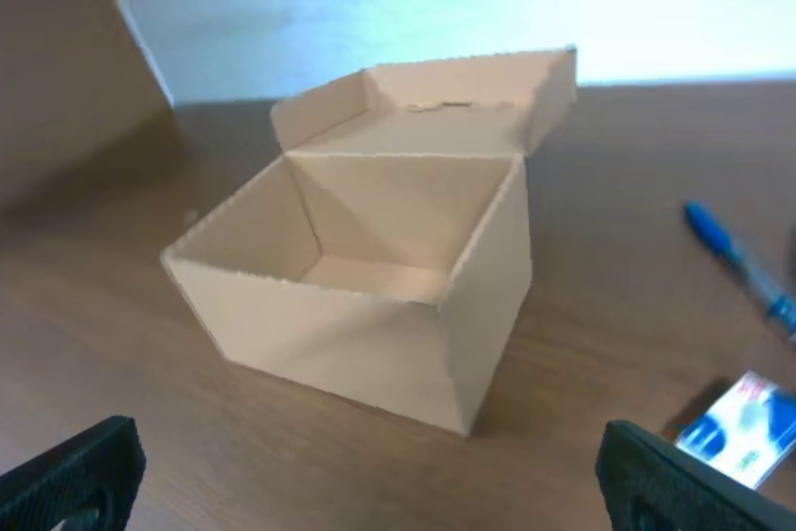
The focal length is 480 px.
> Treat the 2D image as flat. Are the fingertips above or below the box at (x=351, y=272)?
Below.
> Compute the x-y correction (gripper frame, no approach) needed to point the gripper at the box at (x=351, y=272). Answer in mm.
Left: 19 millimetres, down: 105 millimetres.
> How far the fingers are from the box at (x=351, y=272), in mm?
317 millimetres.
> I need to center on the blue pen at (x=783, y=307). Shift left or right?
Right.
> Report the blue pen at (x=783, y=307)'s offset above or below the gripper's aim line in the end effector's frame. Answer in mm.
Down: 63 millimetres.
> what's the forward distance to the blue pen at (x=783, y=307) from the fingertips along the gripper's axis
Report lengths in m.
0.164 metres.
